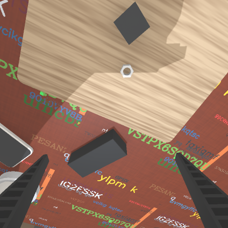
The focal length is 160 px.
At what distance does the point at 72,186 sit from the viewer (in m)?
0.357

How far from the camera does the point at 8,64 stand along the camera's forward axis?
236 mm

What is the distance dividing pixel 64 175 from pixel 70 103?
0.172 metres

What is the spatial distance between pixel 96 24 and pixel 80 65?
5.6 cm

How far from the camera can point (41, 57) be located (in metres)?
0.231

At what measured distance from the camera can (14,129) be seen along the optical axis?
11.30 inches

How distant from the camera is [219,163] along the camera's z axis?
320mm

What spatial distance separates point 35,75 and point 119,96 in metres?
0.129

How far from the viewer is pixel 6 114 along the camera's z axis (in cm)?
27.3

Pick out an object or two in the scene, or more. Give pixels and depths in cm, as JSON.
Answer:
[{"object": "nut", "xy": [129, 73], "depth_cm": 23.5}, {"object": "block", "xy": [132, 24], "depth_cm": 18.6}]

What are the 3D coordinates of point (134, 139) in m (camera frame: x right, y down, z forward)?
(0.037, 0.047, 0.294)

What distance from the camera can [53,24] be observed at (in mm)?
212

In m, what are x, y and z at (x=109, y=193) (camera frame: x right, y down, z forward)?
(-0.009, 0.185, 0.366)

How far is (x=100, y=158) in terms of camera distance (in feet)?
0.905
